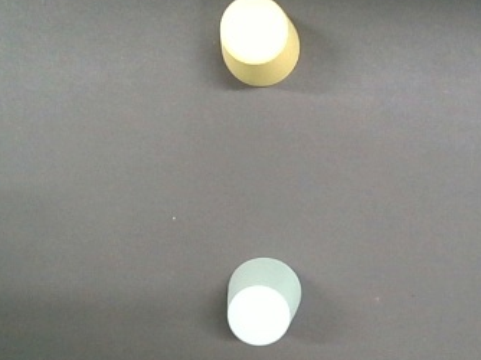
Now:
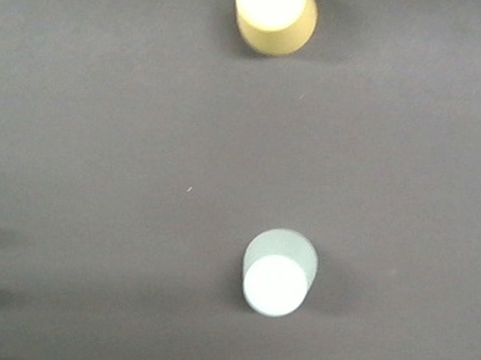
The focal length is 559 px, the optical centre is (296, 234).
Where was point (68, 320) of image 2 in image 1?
[50, 349]
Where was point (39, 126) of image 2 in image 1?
[23, 155]
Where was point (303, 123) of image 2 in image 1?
[286, 152]
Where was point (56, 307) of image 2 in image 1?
[39, 336]
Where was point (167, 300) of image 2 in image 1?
[151, 328]
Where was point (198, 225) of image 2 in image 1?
[182, 253]
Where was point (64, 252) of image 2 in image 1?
[47, 281]
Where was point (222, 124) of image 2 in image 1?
[206, 154]
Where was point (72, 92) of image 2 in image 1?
[57, 122]
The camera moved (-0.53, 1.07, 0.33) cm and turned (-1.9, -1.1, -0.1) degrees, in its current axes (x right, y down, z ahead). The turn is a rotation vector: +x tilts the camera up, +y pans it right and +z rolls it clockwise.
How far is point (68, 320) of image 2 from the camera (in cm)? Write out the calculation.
Match in image 1: (50, 349)
Lens distortion: small
With the camera's turn undone = (50, 349) rotated by (1.9, 1.1, 0.1) degrees = (64, 329)
Disparity in y = 329 - 320 = 9 px, too small to triangulate
Estimated depth ≈ 60.2 cm
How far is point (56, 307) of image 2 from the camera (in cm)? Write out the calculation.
Match in image 1: (39, 336)
Lens distortion: small
With the camera's turn undone = (39, 336) rotated by (1.9, 1.1, 0.1) degrees = (53, 316)
Disparity in y = 316 - 307 = 9 px, too small to triangulate
Estimated depth ≈ 60.0 cm
